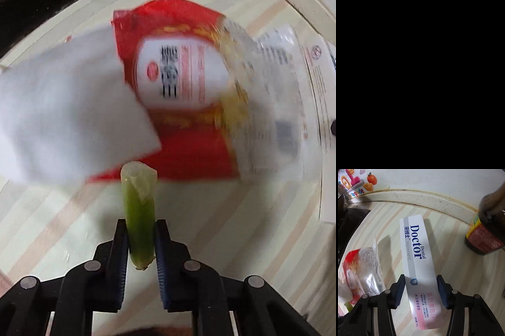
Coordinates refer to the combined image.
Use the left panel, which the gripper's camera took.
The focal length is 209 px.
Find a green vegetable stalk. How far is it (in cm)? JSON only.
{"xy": [138, 208], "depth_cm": 9.7}
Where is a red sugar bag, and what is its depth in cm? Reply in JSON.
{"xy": [183, 88], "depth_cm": 11.2}
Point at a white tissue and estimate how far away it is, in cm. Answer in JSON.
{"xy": [50, 123], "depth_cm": 11.2}
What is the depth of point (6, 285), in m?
0.111
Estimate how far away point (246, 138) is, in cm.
11.8
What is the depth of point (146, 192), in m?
0.096
